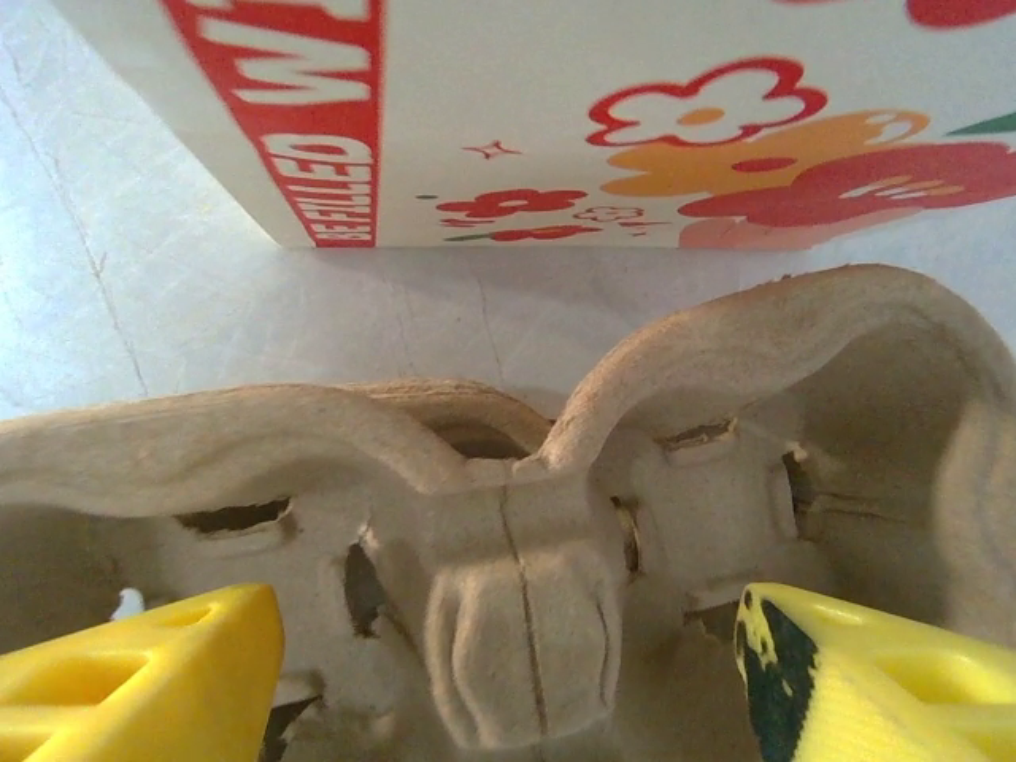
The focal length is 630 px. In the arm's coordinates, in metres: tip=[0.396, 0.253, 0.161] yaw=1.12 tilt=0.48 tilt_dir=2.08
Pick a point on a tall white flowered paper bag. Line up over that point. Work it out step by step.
Tall white flowered paper bag: at (635, 111)
Spot straight below the gripper: (490, 589)
Error right in the image ≈ 0.019 m
Error up in the image ≈ 0.074 m
Image right, in the arm's axes = (cos(yaw), sin(yaw)) = (cos(1.12), sin(1.12)) = (0.436, 0.900)
Image up, in the arm's axes = (-sin(yaw), cos(yaw)) = (-0.900, 0.436)
Move = error right × image right + error up × image up = 0.019 × (0.436, 0.900) + 0.074 × (-0.900, 0.436) = (-0.058, 0.049) m
Target = tip + move = (0.396, 0.253) + (-0.058, 0.049) = (0.338, 0.302) m
Distance to move = √((-0.058)² + 0.049²) = 0.076 m
Lined up before moving (within 0.02 m)? 0.076 ≥ 0.02, so no
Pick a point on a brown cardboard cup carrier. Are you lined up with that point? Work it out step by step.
Brown cardboard cup carrier: at (524, 588)
Spot straight below the gripper: (490, 589)
Error right in the image ≈ 0.006 m
Error up in the image ≈ -0.001 m
Image right, in the arm's axes = (cos(yaw), sin(yaw)) = (cos(1.12), sin(1.12)) = (0.436, 0.900)
Image up, in the arm's axes = (-sin(yaw), cos(yaw)) = (-0.900, 0.436)
Move = error right × image right + error up × image up = 0.006 × (0.436, 0.900) + (-0.001) × (-0.900, 0.436) = (0.004, 0.005) m
Target = tip + move = (0.396, 0.253) + (0.004, 0.005) = (0.400, 0.258) m
Distance to move = √(0.004² + 0.005²) = 0.006 m
Lined up (within 0.02 m)? 0.006 < 0.02, so yes
